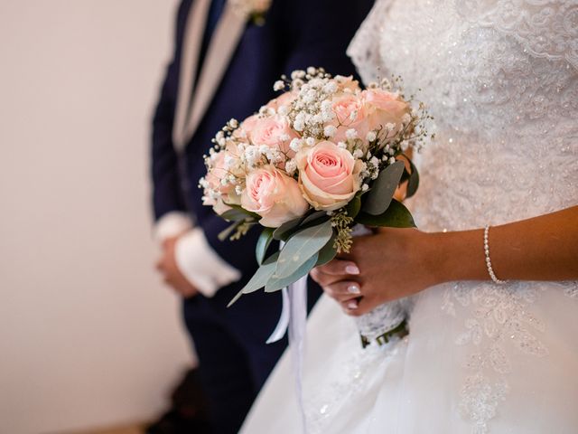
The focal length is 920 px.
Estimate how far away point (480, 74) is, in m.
0.89
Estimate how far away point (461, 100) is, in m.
0.92
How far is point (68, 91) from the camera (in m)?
1.79
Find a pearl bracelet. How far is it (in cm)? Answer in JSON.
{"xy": [489, 260], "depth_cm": 87.3}
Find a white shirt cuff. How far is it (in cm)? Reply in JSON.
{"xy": [202, 263], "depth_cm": 135.7}
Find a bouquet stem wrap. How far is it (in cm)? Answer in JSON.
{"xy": [379, 315], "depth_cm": 97.6}
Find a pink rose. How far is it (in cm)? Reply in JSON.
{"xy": [328, 175], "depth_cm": 81.1}
